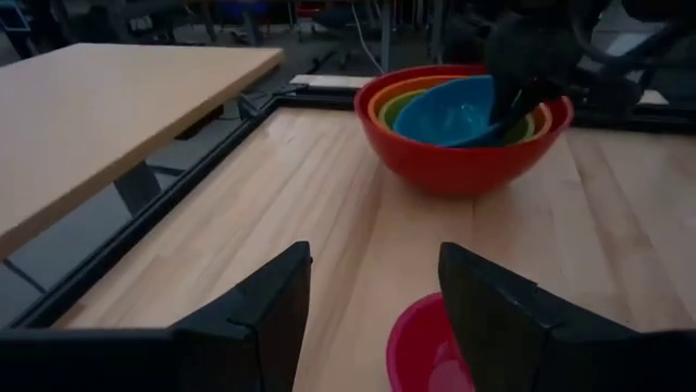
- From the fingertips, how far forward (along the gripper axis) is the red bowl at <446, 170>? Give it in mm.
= 273
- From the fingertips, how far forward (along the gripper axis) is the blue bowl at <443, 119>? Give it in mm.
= 419
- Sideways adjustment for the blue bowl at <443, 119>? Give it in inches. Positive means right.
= +4.8
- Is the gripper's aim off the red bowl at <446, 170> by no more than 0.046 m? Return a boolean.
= false
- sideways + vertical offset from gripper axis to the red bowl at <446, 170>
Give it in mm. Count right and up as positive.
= [+93, -45]
